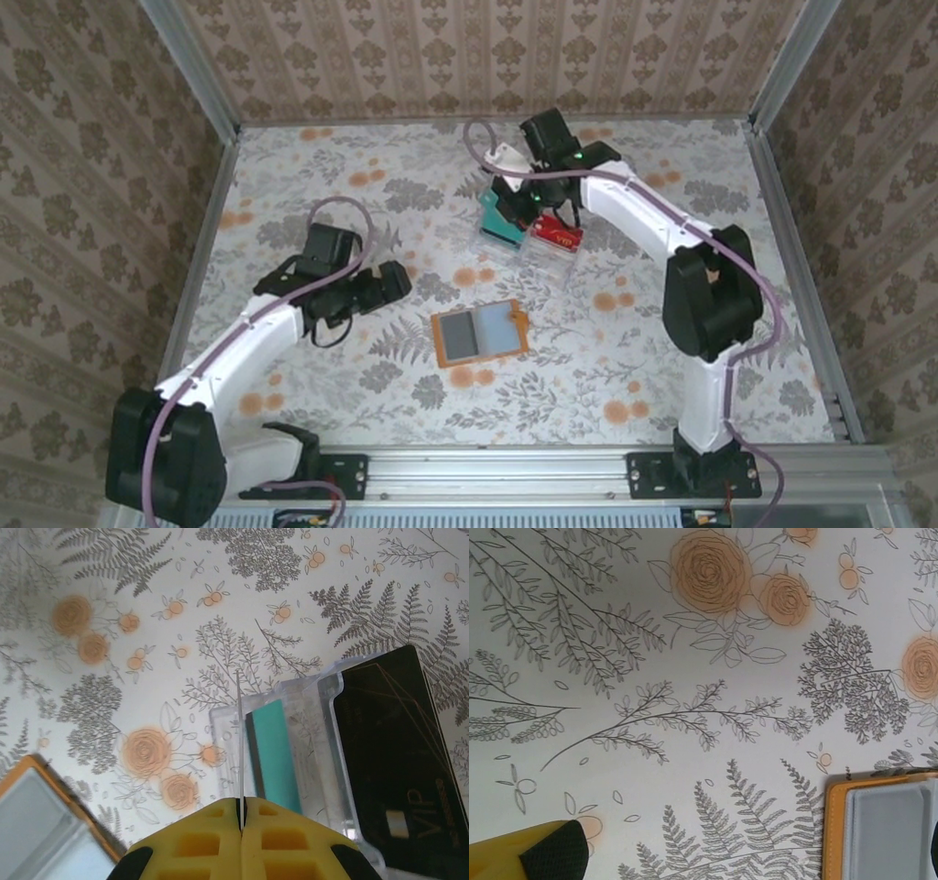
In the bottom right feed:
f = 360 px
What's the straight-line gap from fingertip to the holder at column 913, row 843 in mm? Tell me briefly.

Approximately 166 mm.

